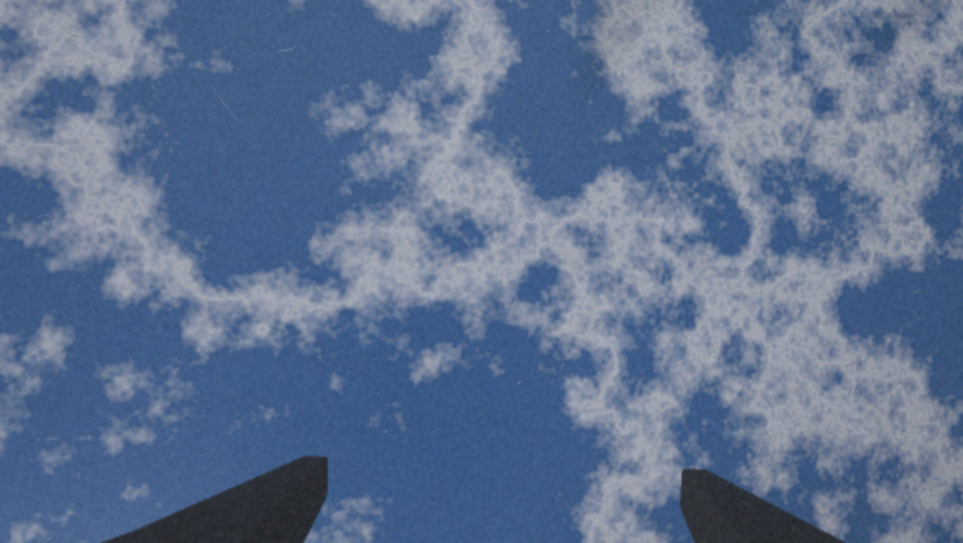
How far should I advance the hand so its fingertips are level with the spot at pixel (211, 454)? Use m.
0.076 metres

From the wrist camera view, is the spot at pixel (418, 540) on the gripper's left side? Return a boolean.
true

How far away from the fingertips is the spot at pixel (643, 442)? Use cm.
11.4 centimetres

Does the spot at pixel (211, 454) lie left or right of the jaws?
left

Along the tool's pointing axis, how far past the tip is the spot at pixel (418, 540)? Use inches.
3.3 inches

